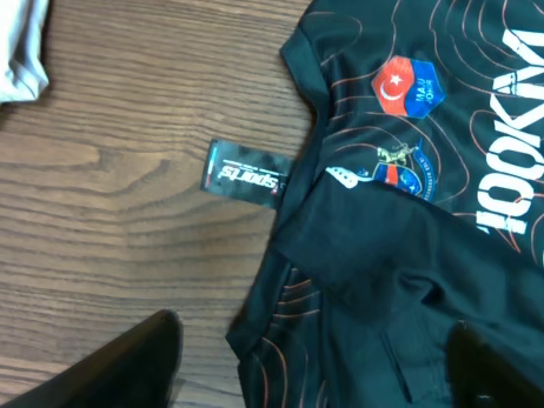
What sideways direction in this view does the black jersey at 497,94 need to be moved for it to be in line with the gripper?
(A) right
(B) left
B
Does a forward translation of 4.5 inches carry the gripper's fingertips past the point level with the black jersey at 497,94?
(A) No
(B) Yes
A
